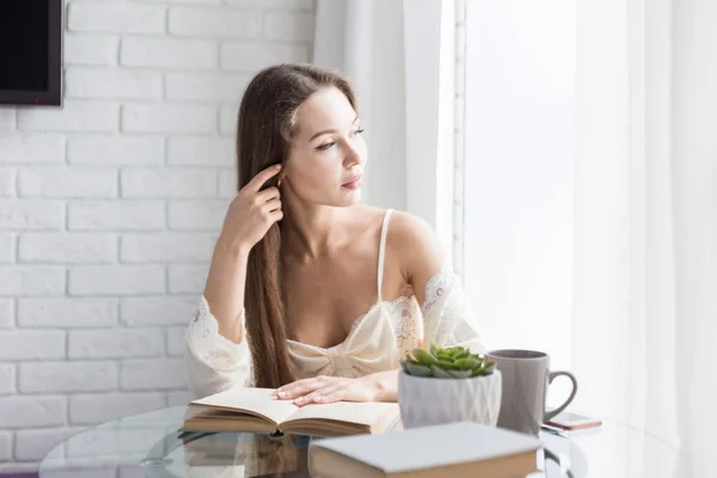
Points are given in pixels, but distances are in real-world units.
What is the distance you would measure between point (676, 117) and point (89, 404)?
1.87 meters

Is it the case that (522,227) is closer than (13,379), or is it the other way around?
(522,227)

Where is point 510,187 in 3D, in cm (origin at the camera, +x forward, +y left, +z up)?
(197, -34, 12)

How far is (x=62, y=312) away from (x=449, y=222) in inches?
43.1

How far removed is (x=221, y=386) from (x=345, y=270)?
36cm

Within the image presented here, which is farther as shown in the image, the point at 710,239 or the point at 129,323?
the point at 129,323

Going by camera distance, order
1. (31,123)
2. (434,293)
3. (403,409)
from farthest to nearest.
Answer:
(31,123) → (434,293) → (403,409)

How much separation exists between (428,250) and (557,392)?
0.37m

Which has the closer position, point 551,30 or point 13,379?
point 551,30

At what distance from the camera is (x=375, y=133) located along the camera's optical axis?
2.27m

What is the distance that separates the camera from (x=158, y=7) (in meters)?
2.46

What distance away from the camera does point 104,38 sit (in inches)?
96.0

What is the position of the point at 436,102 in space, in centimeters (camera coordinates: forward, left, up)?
(208, -19, 32)

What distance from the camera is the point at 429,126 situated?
2.09 m

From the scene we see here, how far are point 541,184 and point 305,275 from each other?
1.86ft

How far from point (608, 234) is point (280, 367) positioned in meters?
0.66

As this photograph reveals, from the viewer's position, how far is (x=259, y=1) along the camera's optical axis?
2.52m

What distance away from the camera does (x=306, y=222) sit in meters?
1.82

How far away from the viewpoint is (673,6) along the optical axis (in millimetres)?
1094

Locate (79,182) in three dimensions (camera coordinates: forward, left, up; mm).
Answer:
(2436, 772, 157)

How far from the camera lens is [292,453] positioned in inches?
42.4

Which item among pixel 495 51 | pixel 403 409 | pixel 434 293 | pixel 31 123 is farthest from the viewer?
pixel 31 123

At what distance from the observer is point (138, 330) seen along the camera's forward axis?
8.10 feet
